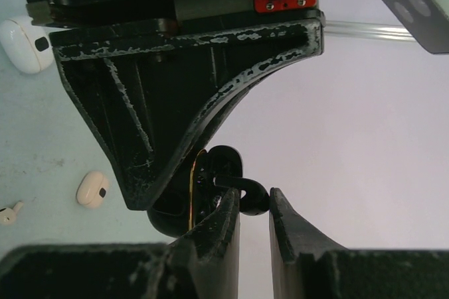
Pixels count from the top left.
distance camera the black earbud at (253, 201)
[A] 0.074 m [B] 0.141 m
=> [B] 0.141 m
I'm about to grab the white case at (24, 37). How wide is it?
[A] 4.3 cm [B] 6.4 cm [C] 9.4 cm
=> [A] 4.3 cm
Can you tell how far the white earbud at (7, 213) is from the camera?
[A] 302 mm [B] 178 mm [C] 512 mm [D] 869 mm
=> [A] 302 mm
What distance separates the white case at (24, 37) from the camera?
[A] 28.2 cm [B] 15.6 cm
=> [A] 28.2 cm
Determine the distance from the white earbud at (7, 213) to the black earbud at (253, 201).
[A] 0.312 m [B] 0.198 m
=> [A] 0.312 m
